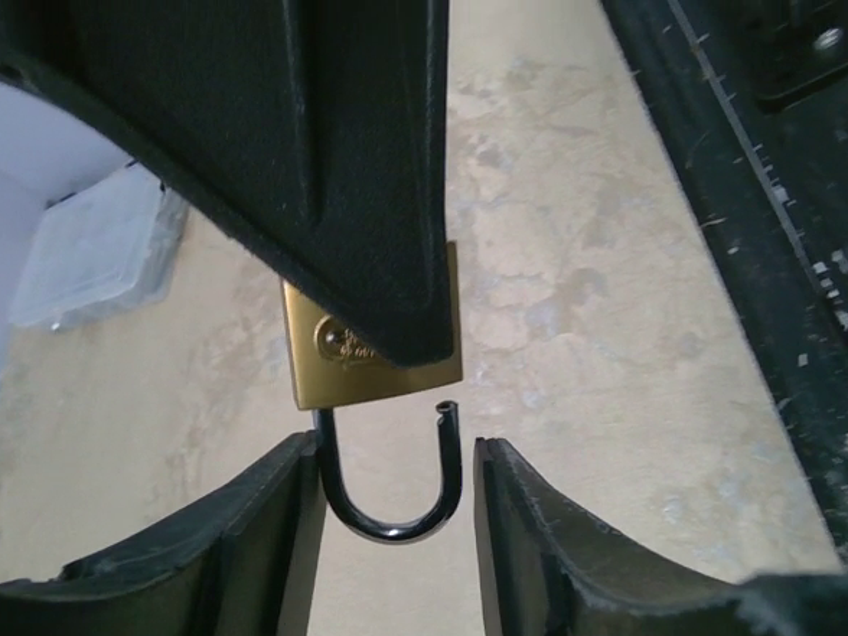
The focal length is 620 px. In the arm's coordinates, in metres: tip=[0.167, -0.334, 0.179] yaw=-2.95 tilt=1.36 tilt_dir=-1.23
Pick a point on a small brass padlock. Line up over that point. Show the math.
Small brass padlock: at (343, 375)
Going straight down, the gripper lands at: (398, 453)
Error right in the image ≈ 0.008 m, after correcting for the viewing angle (in raw pixels, the point is left of the landing spot)
Error up in the image ≈ 0.007 m
Image right, in the arm's axes = (cos(yaw), sin(yaw)) = (cos(-2.95), sin(-2.95)) = (-0.982, -0.190)
Image up, in the arm's axes = (-sin(yaw), cos(yaw)) = (0.190, -0.982)
Move = error right × image right + error up × image up = 0.008 × (-0.982, -0.190) + 0.007 × (0.190, -0.982) = (-0.007, -0.008) m
New position = tip + move = (0.167, -0.334) + (-0.007, -0.008) = (0.160, -0.342) m
Distance to move = √((-0.007)² + (-0.008)²) = 0.011 m
Lined up before the move (within 0.02 m)? 0.011 < 0.02, so yes
